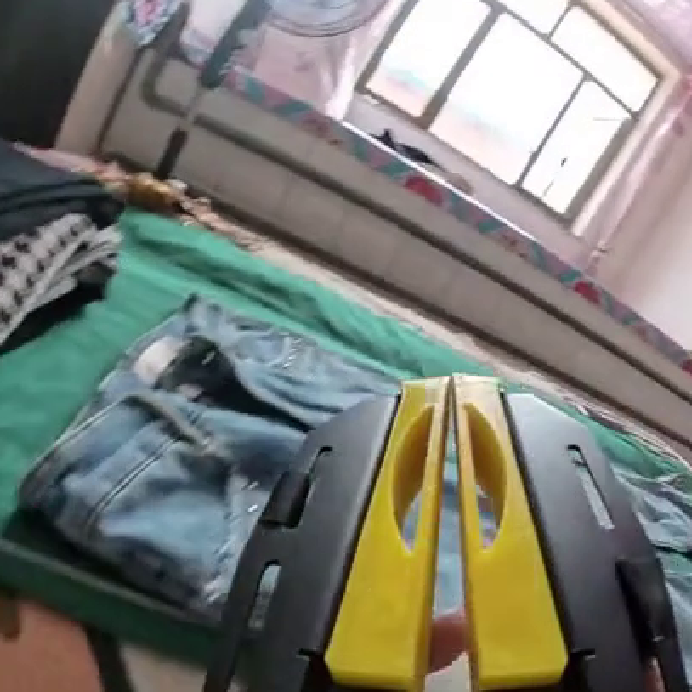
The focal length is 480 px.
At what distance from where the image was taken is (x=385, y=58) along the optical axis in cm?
327.5

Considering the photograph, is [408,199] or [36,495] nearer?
[36,495]

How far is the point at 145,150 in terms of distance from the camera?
1.524m

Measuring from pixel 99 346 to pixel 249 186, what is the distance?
124.4cm

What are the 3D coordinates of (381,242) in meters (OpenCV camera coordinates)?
(0.116, -0.359, 1.643)

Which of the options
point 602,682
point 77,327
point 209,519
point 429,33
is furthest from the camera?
point 429,33

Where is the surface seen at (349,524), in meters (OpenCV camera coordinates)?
(0.000, 0.031, 0.081)

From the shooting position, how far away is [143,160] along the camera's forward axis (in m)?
1.536

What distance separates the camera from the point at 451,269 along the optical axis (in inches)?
66.50

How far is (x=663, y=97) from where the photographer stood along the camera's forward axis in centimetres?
320.2

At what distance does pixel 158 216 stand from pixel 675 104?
4.205 metres

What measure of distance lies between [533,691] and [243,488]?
0.928ft

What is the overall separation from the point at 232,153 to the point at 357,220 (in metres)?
0.473

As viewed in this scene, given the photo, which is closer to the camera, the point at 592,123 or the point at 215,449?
the point at 215,449

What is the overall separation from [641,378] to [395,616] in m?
2.293

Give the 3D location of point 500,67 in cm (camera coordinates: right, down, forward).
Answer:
(109.1, -220.3, 327.6)

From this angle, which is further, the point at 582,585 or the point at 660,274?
the point at 660,274

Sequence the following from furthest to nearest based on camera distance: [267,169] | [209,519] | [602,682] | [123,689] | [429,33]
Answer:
1. [429,33]
2. [267,169]
3. [209,519]
4. [123,689]
5. [602,682]

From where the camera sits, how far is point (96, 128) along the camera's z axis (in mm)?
1402

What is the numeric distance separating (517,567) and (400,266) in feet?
5.412

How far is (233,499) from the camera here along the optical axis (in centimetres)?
30.5

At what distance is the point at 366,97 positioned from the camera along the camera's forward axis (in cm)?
338.0

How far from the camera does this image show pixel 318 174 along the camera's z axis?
1549 millimetres
